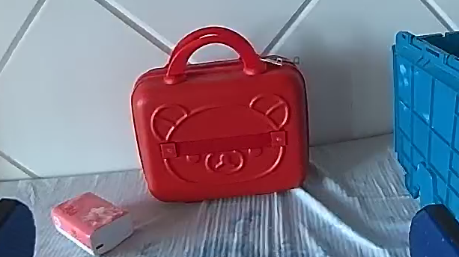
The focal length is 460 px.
(1) Going by the picture, should the pink tissue pack at (93, 223) be shifted left or right to make it less off-centre?
Solution: right
(2) Would a computed width ratio of the pink tissue pack at (93, 223) over the red bear-faced case at (220, 125) above one be a mistake?
Solution: yes
(3) Suppose a half-photo thumbnail must exclude the pink tissue pack at (93, 223). Which half, left or right, should it show?
Solution: right
